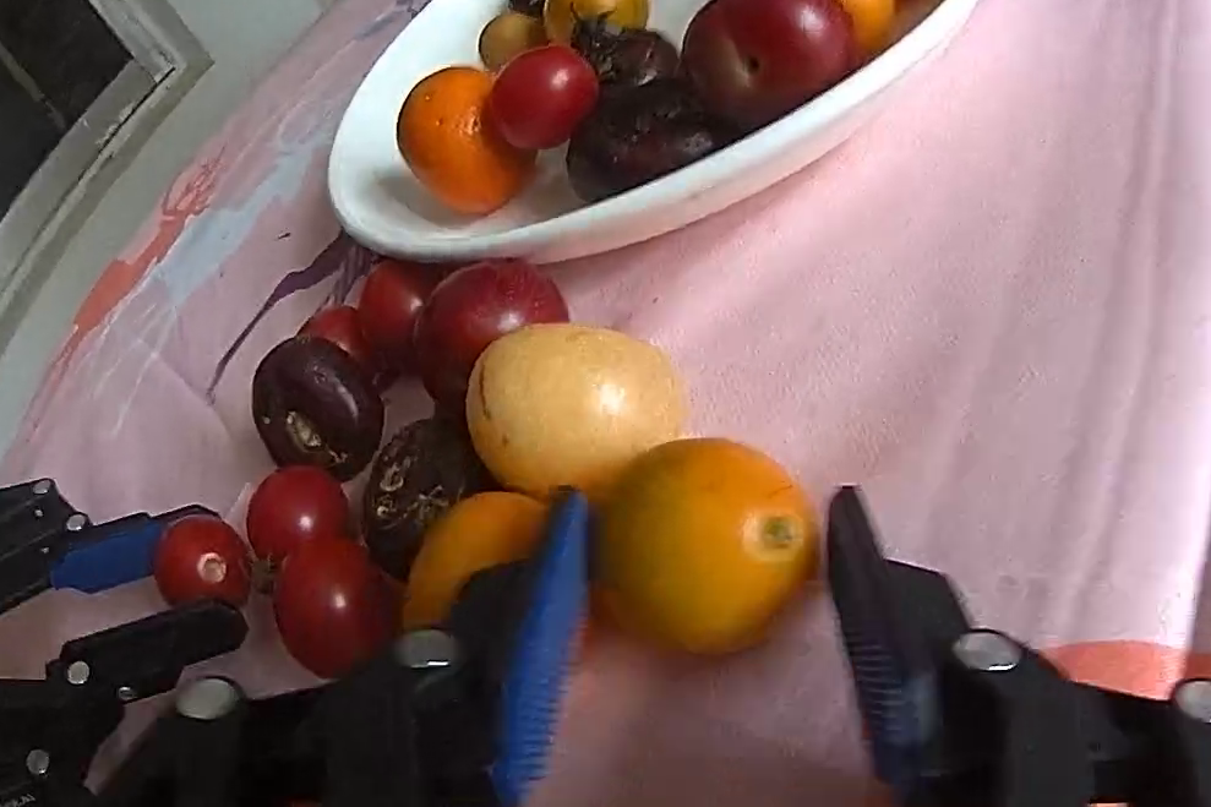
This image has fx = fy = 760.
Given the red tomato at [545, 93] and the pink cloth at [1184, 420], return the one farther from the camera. the red tomato
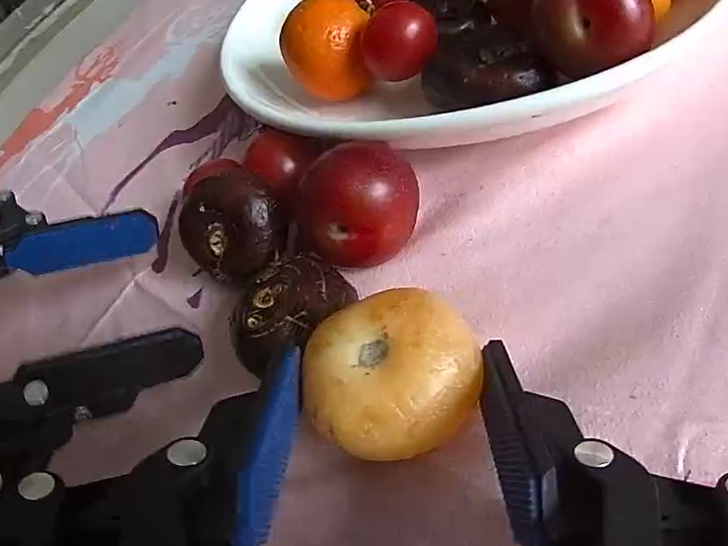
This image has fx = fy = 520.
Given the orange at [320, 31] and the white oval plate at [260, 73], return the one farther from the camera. the white oval plate
